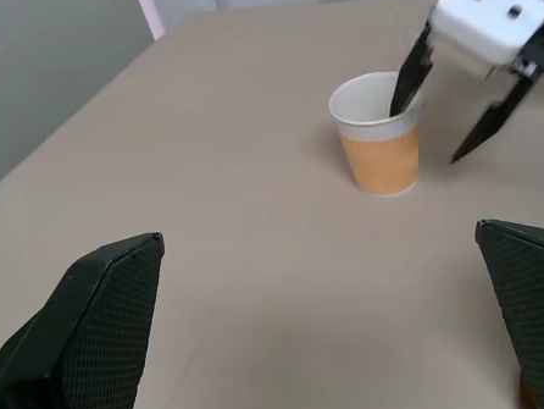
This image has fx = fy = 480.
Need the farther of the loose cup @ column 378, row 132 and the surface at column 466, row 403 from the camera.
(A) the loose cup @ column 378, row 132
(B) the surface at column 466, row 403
A
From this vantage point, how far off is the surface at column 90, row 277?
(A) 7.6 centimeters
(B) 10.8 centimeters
A
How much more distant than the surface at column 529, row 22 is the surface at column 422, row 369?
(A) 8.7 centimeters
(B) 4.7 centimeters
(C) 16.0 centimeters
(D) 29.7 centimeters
B
